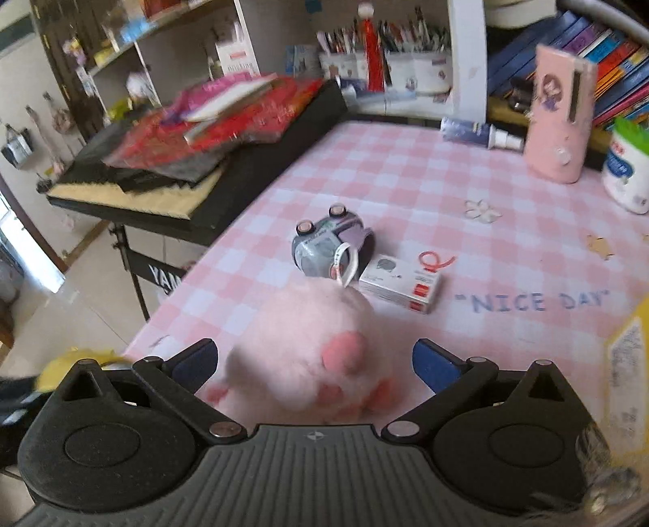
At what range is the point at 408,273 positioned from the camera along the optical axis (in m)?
0.215

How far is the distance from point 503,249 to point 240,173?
0.302 m

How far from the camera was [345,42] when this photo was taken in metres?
0.518

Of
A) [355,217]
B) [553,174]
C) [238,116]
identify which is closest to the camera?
[355,217]

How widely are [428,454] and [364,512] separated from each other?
0.063 feet

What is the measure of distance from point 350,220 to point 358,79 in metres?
0.466

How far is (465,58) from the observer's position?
293 millimetres

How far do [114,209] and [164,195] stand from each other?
145 mm

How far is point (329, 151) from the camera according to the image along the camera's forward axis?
39.8 cm

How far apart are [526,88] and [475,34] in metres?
0.124

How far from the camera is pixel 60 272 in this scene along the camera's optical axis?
5.522ft

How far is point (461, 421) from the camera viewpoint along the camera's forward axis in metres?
0.055

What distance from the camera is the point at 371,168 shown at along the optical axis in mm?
349

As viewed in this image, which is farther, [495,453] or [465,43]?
[465,43]

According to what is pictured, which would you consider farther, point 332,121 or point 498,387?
point 332,121

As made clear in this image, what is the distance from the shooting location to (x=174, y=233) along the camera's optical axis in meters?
0.377

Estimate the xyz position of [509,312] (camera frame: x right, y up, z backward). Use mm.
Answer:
(146, -32, -190)

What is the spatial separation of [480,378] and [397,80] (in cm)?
61.3

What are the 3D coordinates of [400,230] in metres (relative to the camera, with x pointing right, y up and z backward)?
(0.080, 0.035, -0.267)

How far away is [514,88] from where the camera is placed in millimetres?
320

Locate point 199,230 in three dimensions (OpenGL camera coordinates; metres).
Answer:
(-0.131, 0.046, -0.335)

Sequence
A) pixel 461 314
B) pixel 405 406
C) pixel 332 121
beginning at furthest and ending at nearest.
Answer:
pixel 332 121
pixel 461 314
pixel 405 406

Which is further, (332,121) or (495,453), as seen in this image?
(332,121)
